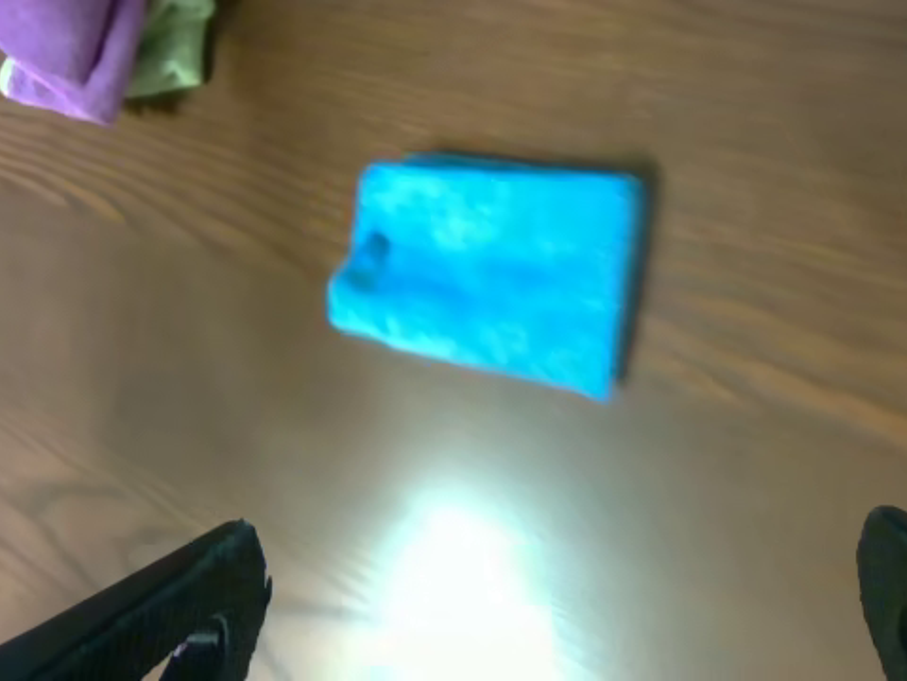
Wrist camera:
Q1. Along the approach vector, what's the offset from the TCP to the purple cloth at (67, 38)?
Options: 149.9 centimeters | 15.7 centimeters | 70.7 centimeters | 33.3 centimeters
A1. 33.3 centimeters

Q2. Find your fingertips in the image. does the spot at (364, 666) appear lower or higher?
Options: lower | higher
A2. lower

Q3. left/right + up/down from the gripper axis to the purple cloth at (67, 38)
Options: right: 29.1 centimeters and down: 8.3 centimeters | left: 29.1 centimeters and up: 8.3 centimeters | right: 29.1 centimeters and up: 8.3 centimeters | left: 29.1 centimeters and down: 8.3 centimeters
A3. left: 29.1 centimeters and up: 8.3 centimeters

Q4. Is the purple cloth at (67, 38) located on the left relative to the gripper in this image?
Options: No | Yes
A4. Yes

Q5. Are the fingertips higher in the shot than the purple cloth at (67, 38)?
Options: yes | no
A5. no

